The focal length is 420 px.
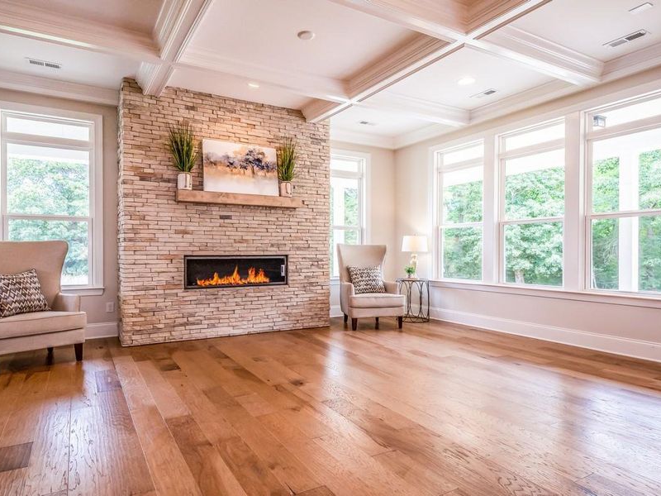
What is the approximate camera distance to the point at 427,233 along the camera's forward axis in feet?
21.4

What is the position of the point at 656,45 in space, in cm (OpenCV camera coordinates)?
(291, -182, 397)

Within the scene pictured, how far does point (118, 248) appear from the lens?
15.6 ft

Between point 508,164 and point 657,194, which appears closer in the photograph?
point 657,194

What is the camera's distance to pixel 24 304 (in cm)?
364

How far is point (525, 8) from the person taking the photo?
119 inches

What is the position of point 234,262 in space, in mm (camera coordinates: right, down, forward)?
(-1166, 174, 5059)

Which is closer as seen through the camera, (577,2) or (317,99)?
(577,2)

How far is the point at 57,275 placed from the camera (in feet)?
13.6

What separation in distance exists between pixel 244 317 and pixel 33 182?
9.13 feet

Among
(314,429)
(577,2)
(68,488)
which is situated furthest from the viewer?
(577,2)

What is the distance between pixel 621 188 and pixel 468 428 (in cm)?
333

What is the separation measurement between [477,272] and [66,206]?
5.20m

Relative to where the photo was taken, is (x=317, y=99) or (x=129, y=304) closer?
(x=129, y=304)

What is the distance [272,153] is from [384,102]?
4.87ft

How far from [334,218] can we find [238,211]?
1915 mm

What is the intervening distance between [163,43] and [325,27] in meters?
1.36

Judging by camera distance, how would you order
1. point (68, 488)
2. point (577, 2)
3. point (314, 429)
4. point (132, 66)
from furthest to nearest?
1. point (132, 66)
2. point (577, 2)
3. point (314, 429)
4. point (68, 488)

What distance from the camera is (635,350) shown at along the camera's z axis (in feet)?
13.8

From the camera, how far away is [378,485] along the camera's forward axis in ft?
5.89

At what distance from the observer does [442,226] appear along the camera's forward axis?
6.41 m

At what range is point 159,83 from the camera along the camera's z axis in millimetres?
4231

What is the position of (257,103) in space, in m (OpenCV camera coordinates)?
(-0.92, -1.80, 5.26)
